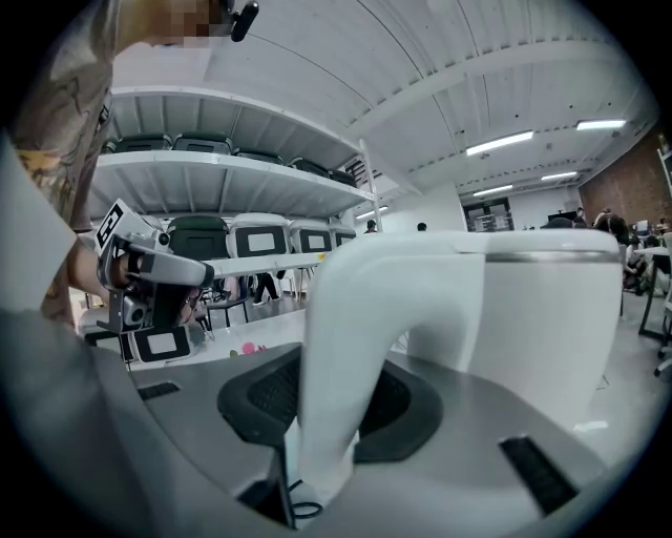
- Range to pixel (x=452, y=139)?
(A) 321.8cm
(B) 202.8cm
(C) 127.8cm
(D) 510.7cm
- B
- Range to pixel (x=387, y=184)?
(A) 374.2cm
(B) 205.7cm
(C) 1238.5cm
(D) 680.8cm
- A
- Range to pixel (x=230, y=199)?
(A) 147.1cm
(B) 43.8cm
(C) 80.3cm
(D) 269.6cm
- C
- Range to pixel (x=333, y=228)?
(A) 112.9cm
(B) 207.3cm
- A
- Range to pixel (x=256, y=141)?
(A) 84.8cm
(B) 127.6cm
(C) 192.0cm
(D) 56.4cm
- A
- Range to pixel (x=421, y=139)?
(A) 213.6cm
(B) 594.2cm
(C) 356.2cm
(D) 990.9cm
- A
